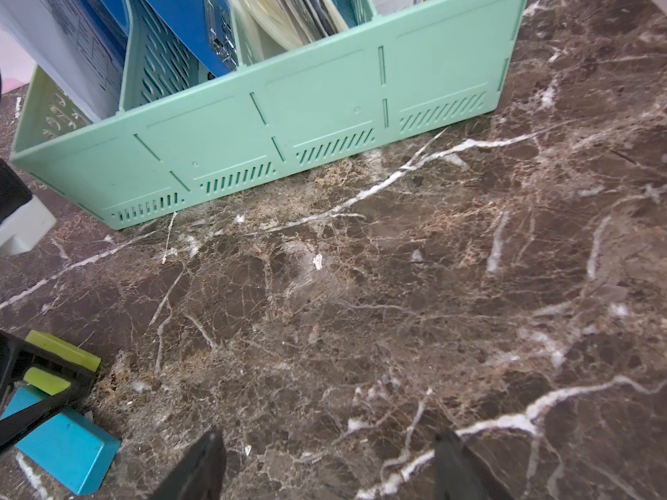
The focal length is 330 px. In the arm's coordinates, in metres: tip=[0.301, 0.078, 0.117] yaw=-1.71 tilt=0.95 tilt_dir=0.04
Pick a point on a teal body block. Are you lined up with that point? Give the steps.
Teal body block: at (70, 448)
Going straight down, the gripper lands at: (373, 445)
Gap right in the image ≈ -0.190 m
Gap up in the image ≈ -0.003 m
Image right, in the arm's axes = (cos(yaw), sin(yaw)) = (cos(-1.71), sin(-1.71)) = (-0.139, -0.990)
Image up, in the arm's axes = (-sin(yaw), cos(yaw)) = (0.990, -0.139)
Move = gap right * image right + gap up * image up = -0.190 * (-0.139, -0.990) + (-0.003) * (0.990, -0.139) = (0.023, 0.189) m
Target = tip + move = (0.301, 0.078) + (0.023, 0.189) = (0.324, 0.267) m
Distance to move = sqrt(0.023^2 + 0.189^2) = 0.190 m
Lined up (within 0.02 m)? 0.190 >= 0.02, so no
